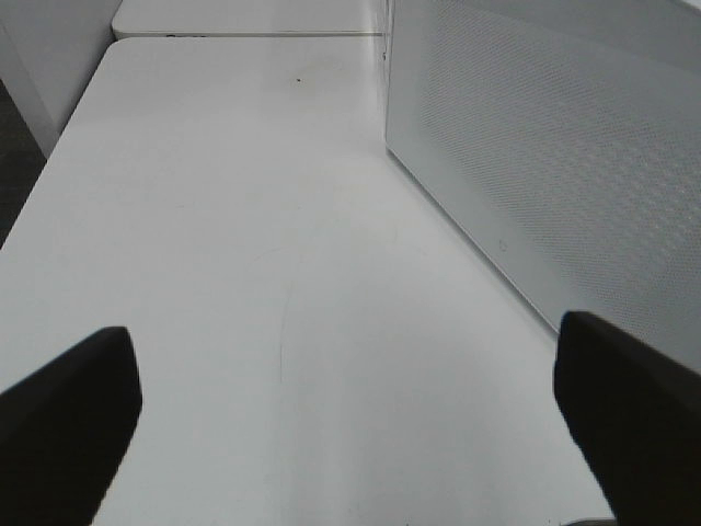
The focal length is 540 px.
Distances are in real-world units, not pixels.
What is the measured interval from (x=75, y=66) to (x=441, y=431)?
55.2cm

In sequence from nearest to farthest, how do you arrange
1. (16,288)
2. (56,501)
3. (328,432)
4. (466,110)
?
(56,501), (328,432), (466,110), (16,288)

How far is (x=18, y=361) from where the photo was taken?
40.2 cm

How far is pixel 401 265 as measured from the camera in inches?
18.16

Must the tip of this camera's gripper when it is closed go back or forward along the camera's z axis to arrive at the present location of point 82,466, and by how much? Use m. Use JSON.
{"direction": "back", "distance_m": 0.022}

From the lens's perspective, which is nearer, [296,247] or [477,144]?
[477,144]

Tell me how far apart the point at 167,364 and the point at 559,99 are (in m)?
0.320

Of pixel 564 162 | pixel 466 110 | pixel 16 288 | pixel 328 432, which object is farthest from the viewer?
pixel 16 288

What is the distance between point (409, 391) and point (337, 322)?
77 millimetres

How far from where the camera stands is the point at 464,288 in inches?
17.56

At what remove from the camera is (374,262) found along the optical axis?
46.4 centimetres

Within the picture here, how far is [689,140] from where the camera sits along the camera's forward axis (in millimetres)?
250

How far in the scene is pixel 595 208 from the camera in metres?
0.320

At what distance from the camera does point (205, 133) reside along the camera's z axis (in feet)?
1.889

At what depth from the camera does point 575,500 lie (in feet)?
1.121

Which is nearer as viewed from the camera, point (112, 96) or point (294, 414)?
point (294, 414)

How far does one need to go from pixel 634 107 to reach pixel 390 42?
23.9 centimetres

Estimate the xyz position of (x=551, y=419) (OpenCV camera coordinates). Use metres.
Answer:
(0.140, 0.124, 0.375)

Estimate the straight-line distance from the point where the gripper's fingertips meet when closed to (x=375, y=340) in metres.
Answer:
0.298

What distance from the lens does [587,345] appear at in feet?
0.354

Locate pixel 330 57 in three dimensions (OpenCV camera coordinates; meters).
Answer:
(-0.023, -0.225, 0.672)

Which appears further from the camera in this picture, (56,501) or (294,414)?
(294,414)

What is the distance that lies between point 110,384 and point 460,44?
13.28 inches

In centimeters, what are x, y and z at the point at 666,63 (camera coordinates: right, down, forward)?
(14.3, -7.9, 24.5)

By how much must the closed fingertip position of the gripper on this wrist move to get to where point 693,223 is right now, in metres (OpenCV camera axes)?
(0.167, -0.040, 0.143)

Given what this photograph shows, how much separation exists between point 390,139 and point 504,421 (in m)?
0.281

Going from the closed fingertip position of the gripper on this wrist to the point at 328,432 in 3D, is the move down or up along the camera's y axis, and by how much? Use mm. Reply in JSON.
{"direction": "down", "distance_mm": 99}
